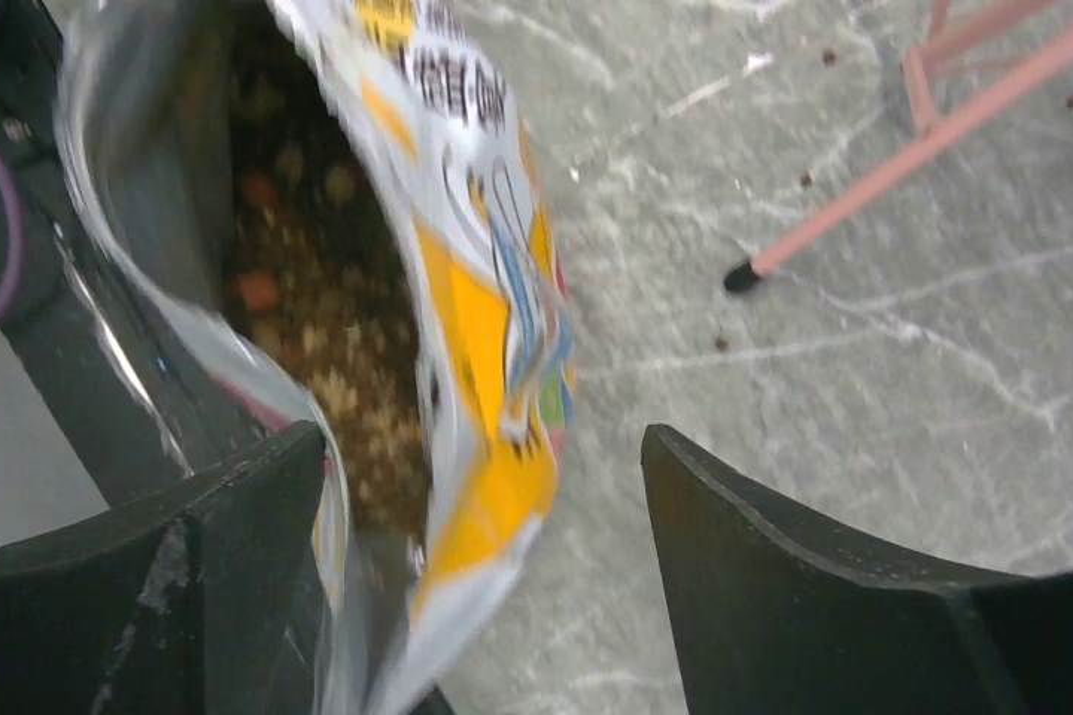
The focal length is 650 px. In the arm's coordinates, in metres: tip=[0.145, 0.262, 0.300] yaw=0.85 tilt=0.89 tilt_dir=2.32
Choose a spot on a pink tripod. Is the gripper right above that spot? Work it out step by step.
Pink tripod: pixel (1008, 85)
Going straight down, the gripper lands at: (449, 388)
Gap right in the picture: about 0.271 m
Gap up in the picture: about 0.151 m
Picture right, in the arm's axes = (cos(yaw), sin(yaw)) = (cos(0.85), sin(0.85)) = (0.660, 0.751)
Picture up, in the arm's axes = (-sin(yaw), cos(yaw)) = (-0.751, 0.660)
Move = gap right * picture right + gap up * picture up = 0.271 * (0.660, 0.751) + 0.151 * (-0.751, 0.660) = (0.065, 0.303) m
New position = tip + move = (0.145, 0.262) + (0.065, 0.303) = (0.210, 0.565) m
Distance to move = sqrt(0.065^2 + 0.303^2) = 0.310 m
Lined up (within 0.02 m)? 0.310 >= 0.02, so no
